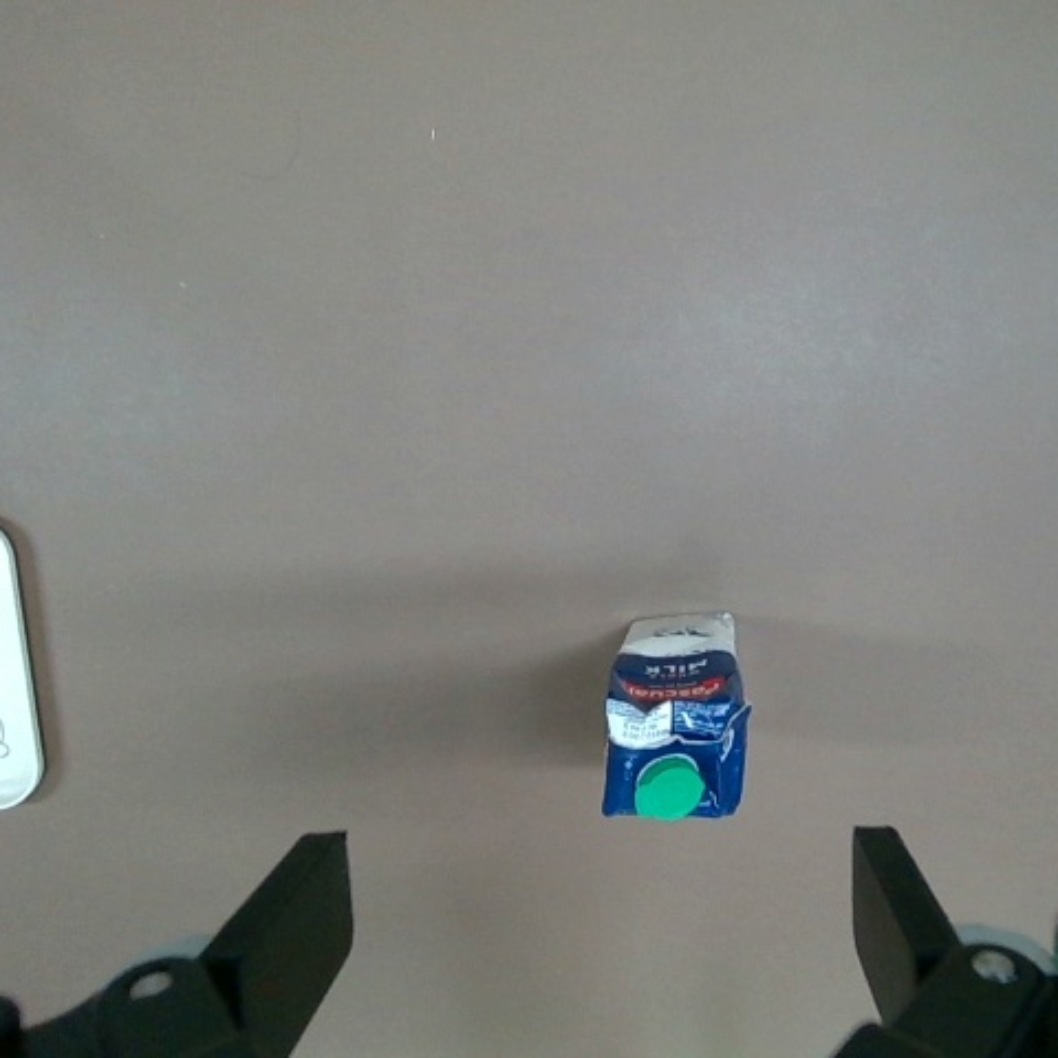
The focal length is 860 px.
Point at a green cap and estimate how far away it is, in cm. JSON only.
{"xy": [668, 792], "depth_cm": 41.7}
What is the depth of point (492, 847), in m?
0.636
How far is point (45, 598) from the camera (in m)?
0.620
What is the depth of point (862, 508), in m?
0.602
